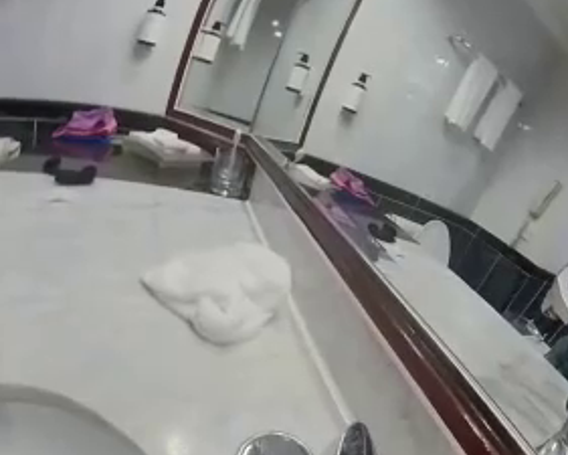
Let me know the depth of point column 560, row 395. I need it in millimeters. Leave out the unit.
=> 362
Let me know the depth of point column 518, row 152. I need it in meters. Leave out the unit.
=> 1.43
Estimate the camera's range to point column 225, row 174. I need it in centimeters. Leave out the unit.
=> 85
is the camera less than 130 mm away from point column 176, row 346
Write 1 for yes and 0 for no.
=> 0
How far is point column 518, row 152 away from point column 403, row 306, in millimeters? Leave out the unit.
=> 1753
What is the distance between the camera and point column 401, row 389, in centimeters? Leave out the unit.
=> 20
